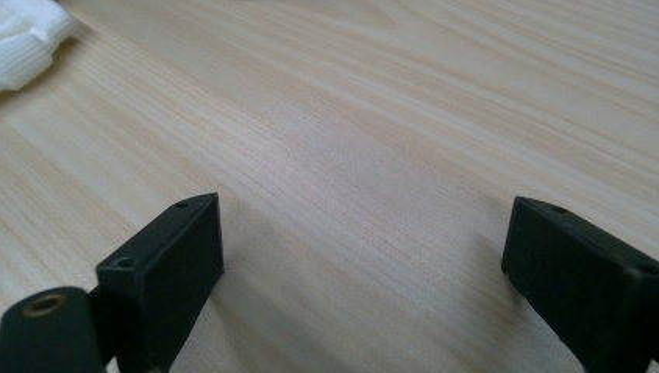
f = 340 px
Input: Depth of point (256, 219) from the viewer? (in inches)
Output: ~4.3 in
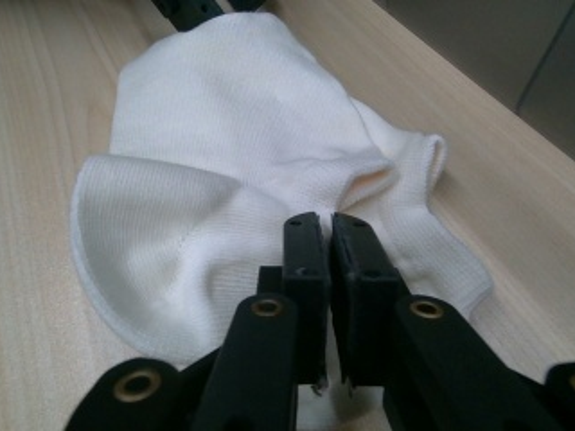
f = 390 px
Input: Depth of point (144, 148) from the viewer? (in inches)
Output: ~4.9 in
